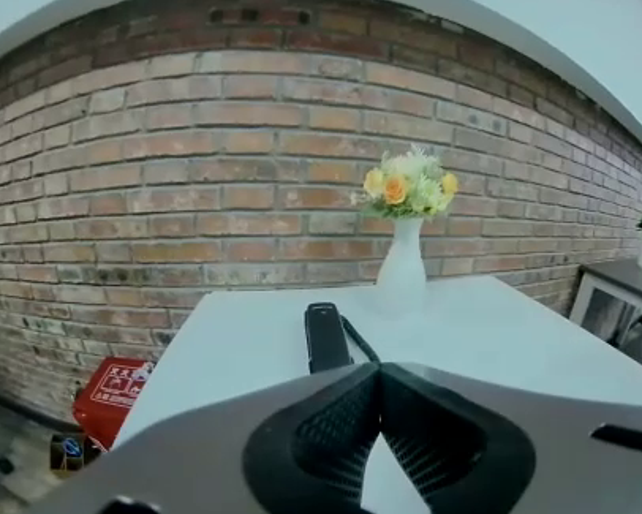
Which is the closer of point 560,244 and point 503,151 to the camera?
point 503,151

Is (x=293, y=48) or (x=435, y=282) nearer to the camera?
(x=293, y=48)

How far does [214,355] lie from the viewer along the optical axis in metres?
0.360

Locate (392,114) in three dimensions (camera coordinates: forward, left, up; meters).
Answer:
(0.466, -0.150, 0.321)

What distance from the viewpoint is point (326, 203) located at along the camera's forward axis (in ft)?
1.705

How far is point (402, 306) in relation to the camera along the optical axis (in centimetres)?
43.4

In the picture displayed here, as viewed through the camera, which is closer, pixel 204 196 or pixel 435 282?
pixel 204 196

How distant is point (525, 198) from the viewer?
0.546m

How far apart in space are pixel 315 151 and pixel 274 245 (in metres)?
0.224

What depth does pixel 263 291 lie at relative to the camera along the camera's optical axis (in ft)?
1.858

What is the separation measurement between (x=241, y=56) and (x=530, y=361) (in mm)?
791

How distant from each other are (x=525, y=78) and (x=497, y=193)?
1.242ft

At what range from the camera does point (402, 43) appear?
409 millimetres

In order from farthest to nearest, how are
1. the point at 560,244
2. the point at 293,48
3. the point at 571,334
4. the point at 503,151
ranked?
the point at 560,244
the point at 503,151
the point at 293,48
the point at 571,334

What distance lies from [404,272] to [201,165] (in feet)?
1.524

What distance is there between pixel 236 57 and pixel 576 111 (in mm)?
1062

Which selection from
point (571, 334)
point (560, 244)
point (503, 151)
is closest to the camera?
point (571, 334)

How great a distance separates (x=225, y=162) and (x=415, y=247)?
42.0 centimetres

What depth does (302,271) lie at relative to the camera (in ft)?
1.848

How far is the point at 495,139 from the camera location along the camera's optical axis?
48.9 centimetres

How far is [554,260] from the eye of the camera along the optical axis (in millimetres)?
626

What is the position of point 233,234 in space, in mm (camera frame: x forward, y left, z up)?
(527, 194, 47)

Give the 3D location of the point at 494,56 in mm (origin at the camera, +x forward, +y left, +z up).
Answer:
(410, -436, 551)
